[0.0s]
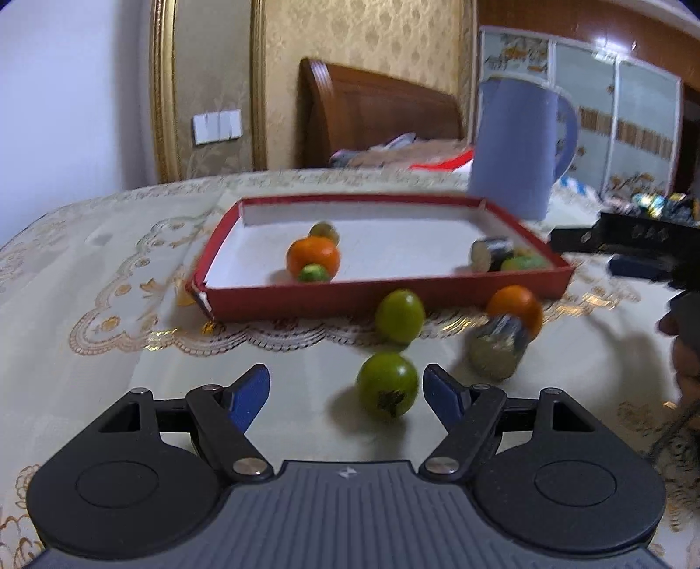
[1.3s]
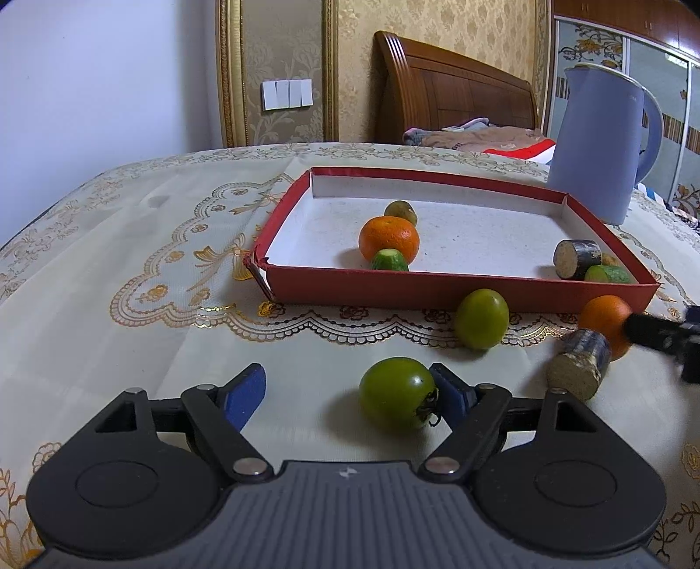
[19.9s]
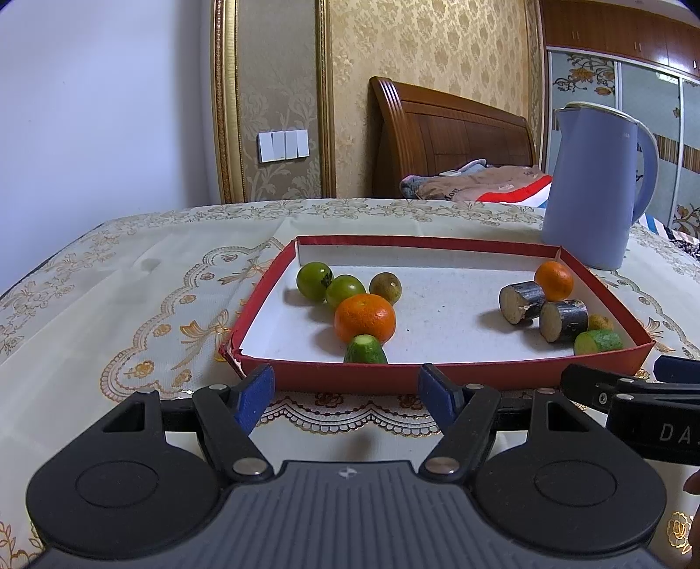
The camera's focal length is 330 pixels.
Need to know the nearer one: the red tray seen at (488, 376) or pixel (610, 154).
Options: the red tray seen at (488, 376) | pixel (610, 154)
the red tray seen at (488, 376)
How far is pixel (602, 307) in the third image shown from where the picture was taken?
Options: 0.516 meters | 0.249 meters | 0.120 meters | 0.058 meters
0.249 meters
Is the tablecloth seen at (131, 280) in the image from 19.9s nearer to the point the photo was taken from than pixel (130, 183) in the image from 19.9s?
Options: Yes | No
Yes
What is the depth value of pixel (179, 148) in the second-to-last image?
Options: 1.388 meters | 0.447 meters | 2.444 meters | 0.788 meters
0.788 meters
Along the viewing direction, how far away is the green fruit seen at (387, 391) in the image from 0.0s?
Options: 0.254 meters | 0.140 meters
0.140 meters
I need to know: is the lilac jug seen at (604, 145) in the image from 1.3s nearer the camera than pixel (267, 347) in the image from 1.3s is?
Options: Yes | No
No
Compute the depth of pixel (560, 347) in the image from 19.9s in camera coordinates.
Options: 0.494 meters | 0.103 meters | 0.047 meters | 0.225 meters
0.225 meters
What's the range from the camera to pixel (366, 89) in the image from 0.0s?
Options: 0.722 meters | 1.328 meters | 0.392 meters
1.328 meters
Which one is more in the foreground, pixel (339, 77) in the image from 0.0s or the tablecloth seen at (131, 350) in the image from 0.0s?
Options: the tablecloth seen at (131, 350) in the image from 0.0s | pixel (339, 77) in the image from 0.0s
the tablecloth seen at (131, 350) in the image from 0.0s
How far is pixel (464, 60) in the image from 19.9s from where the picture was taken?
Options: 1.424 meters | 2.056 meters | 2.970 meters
1.424 meters
